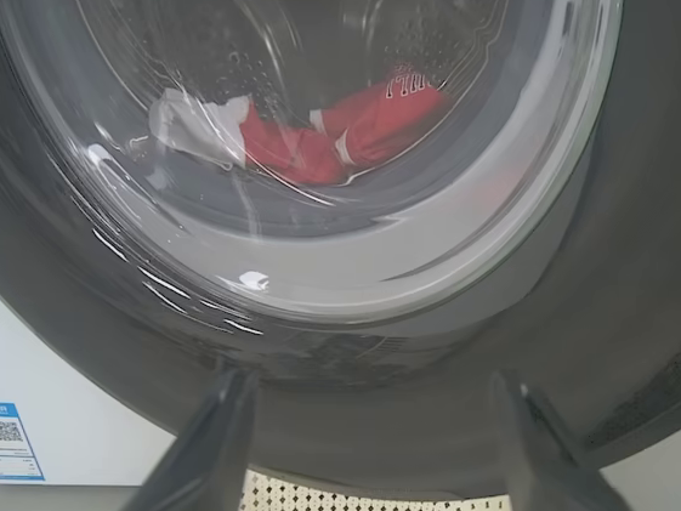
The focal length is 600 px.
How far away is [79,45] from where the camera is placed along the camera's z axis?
0.375 meters

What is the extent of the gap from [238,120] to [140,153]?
73 millimetres

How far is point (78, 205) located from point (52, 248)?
0.095ft

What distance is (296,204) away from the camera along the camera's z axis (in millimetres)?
415

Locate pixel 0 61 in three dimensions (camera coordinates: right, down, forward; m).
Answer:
(-0.185, -0.106, 0.336)

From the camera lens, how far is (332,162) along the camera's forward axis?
44.0 centimetres

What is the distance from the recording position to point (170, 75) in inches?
16.44

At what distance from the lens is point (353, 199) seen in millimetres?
419

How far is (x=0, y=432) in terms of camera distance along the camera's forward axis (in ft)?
1.640

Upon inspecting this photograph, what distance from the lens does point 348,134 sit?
438 millimetres

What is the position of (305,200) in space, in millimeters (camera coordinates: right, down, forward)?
(-24, -37, 422)

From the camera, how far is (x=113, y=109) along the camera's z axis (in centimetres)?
39.8

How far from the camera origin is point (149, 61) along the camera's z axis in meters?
0.408

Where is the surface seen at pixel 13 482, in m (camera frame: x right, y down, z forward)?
(-0.298, 0.209, 0.540)

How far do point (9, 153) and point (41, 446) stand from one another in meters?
0.285
